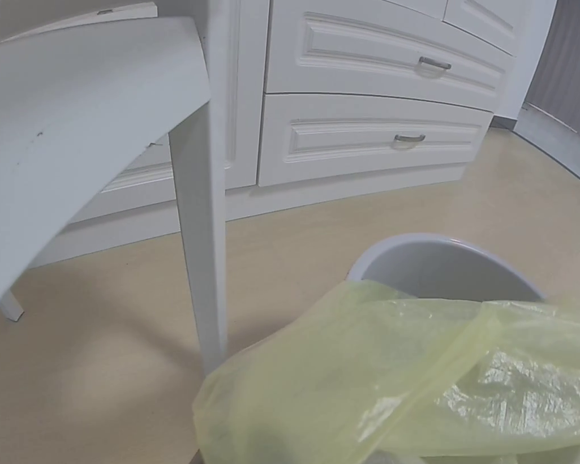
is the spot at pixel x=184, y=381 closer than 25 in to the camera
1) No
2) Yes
2) Yes
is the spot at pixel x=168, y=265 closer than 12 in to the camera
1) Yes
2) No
2) No
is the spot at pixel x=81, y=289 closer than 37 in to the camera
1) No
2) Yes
2) Yes
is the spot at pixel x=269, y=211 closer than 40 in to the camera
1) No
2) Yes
2) Yes
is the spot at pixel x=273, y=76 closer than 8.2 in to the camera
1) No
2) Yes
1) No
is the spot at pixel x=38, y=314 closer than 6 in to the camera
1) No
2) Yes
1) No
